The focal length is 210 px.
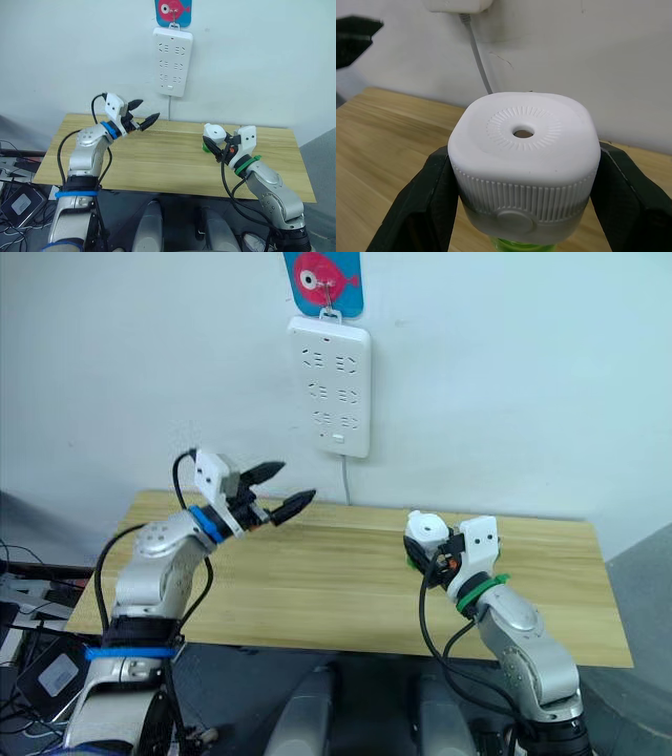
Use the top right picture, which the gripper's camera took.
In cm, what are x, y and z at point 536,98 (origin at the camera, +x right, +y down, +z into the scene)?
(1.5, -1.3, 9.7)

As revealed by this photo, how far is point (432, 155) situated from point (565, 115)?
0.06 m

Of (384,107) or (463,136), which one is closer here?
(463,136)

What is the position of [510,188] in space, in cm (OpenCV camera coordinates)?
(0.2, 2.0, 6.4)

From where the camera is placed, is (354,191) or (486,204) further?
(354,191)

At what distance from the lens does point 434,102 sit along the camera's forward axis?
0.42m

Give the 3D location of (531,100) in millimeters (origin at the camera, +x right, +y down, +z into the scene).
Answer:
(13, -12, 97)

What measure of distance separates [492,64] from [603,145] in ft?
0.77

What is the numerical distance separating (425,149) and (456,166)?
0.948 ft

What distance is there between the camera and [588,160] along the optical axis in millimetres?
65

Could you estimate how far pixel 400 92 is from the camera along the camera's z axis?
510 mm

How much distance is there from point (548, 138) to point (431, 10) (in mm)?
251

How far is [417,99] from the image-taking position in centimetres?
45.0

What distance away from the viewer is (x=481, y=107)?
0.307 ft

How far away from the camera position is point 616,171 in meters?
0.07

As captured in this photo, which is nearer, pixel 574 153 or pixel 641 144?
pixel 574 153

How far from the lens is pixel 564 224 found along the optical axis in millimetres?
72

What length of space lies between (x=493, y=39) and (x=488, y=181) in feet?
0.76

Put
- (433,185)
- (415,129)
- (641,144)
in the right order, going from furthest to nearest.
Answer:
1. (415,129)
2. (641,144)
3. (433,185)

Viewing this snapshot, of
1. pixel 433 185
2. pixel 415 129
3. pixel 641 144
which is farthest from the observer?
pixel 415 129

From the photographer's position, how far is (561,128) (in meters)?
0.08

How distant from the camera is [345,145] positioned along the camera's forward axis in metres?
0.40

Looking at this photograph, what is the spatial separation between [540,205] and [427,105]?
0.40 metres
